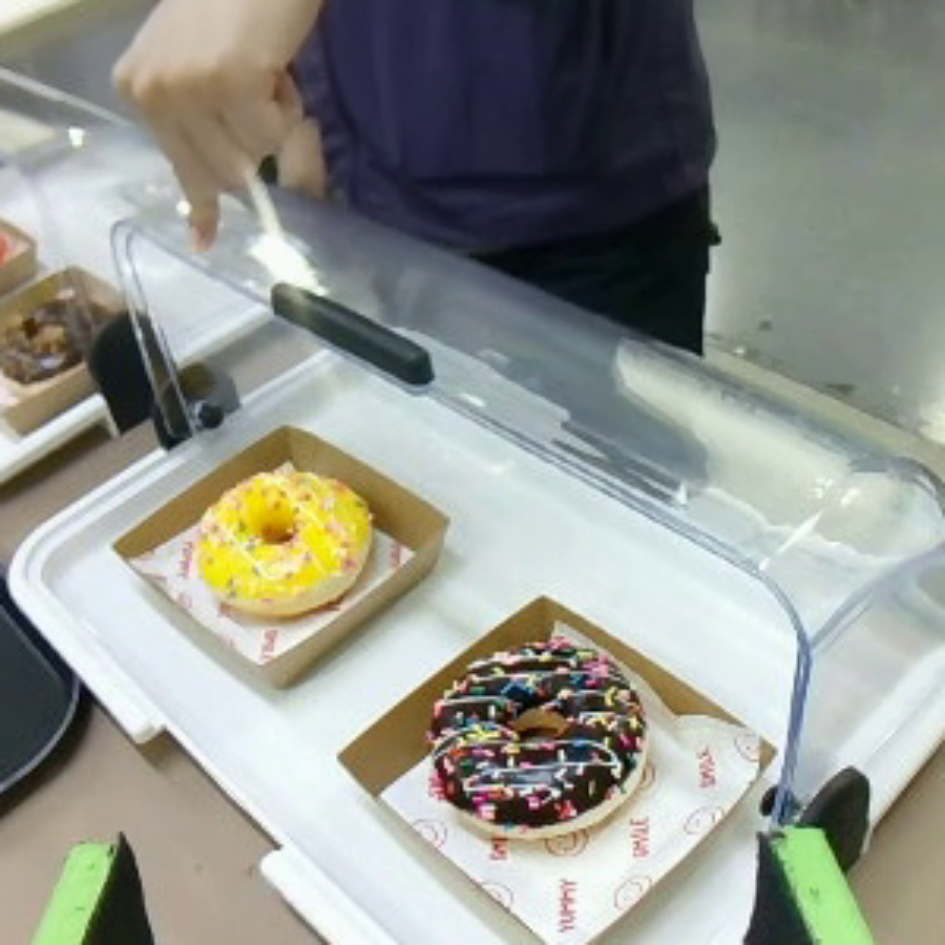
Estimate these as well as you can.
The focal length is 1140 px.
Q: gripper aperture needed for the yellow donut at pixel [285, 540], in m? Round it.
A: 0.09 m
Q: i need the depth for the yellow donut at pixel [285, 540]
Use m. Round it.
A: 0.61 m
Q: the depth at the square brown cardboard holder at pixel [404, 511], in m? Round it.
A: 0.60 m
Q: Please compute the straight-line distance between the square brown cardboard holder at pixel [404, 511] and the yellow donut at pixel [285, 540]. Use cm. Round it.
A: 7 cm
